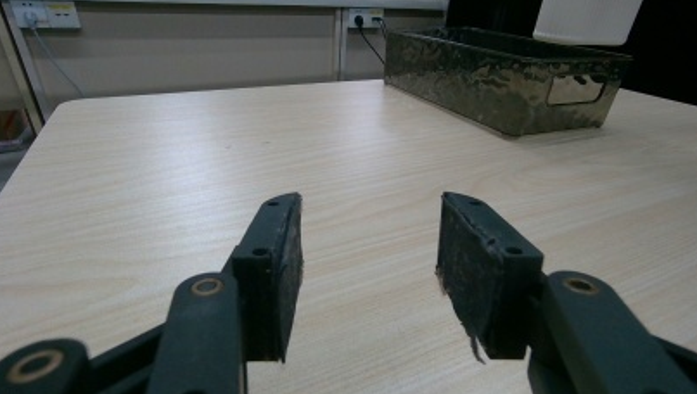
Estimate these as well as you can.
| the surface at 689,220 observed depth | 10.5 in |
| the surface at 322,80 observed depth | 68.1 in |
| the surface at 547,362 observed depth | 2.6 in |
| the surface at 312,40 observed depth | 63.7 in |
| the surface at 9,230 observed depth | 8.3 in |
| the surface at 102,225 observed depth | 8.7 in |
